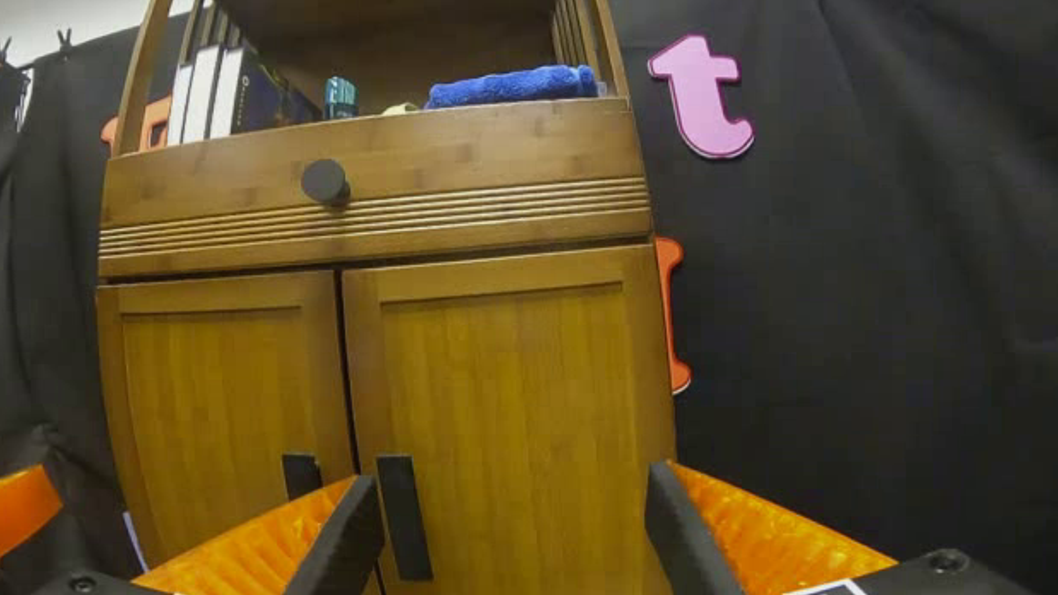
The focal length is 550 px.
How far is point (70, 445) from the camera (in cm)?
74.0
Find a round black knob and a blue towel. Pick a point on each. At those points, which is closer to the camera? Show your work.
Round black knob: pixel (325, 183), depth ≈ 45.5 cm
Blue towel: pixel (552, 81), depth ≈ 55.4 cm
Depths: 45.5 < 55.4
Answer: round black knob
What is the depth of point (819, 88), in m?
1.032
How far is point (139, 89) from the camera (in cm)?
55.4
